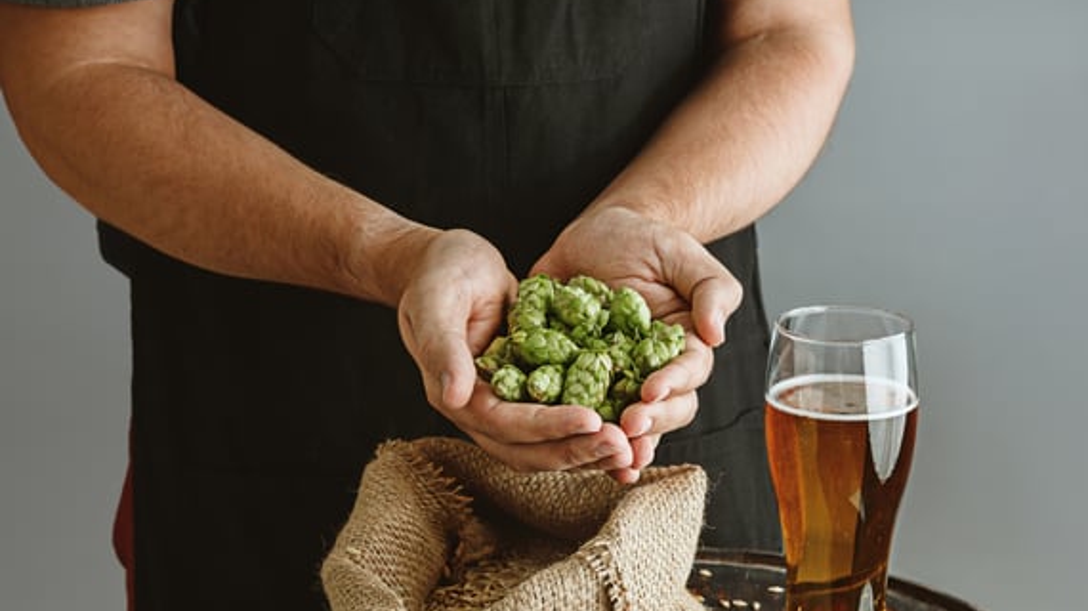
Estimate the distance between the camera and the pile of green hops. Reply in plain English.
The range from the camera to the pile of green hops is 137 cm.

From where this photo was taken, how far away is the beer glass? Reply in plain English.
The beer glass appears at a camera distance of 135 cm.

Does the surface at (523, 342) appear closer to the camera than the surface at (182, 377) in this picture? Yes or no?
yes

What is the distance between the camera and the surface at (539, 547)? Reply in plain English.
The camera depth at the surface at (539, 547) is 143 cm.

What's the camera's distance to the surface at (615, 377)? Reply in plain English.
The depth of the surface at (615, 377) is 137 cm.

